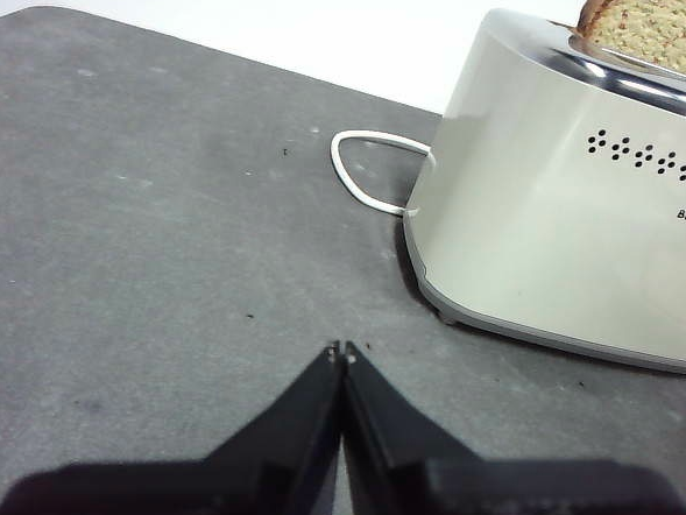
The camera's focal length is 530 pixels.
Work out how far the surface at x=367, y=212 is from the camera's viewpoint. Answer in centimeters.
46.5 centimetres, roughly.
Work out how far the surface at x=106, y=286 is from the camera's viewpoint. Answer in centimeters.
30.4 centimetres, roughly.
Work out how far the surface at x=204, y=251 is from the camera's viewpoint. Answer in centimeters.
35.6 centimetres, roughly.
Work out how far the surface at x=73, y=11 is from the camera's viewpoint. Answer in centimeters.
70.0 centimetres, roughly.
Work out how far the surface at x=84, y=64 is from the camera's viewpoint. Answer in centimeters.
55.6 centimetres, roughly.
